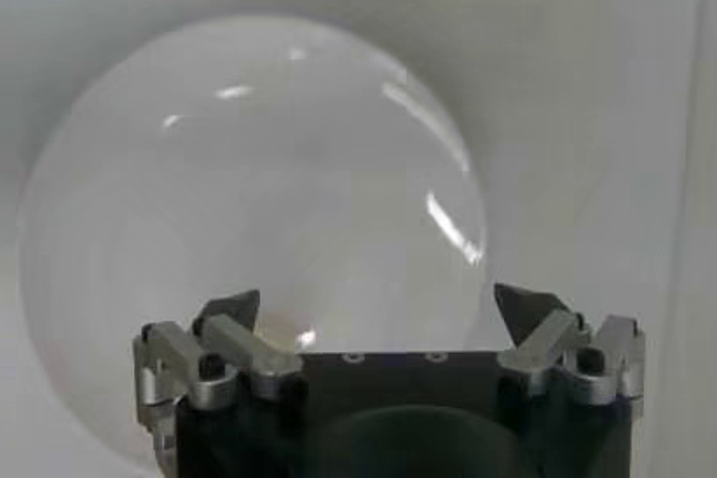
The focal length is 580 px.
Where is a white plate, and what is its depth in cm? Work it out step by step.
Pixel: (255, 164)
Edge pixels: (21, 300), (459, 136)
Apparent span = sqrt((459 - 21)^2 + (300 - 136)^2) = 468 px
Actual span ≈ 30.5 cm
Distance = focal length * actual span / apparent span = 580 * 30.5 / 468 = 37.8 cm
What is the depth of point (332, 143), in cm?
41.0
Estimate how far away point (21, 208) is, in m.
0.339
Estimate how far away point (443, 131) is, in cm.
41.8
